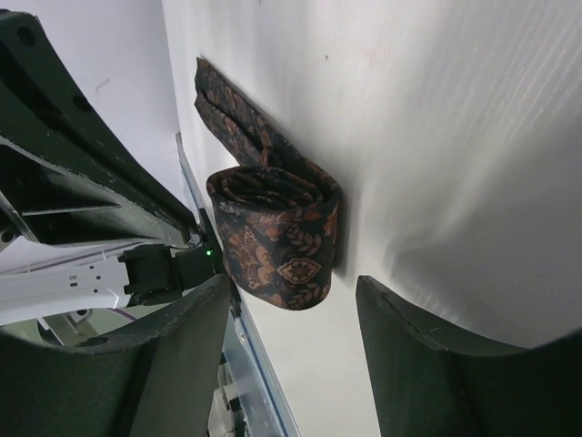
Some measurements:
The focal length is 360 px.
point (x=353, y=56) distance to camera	6 inches
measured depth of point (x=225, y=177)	8 inches
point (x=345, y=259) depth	8 inches
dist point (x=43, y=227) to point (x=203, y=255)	15 inches
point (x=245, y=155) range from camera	11 inches
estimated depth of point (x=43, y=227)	7 inches
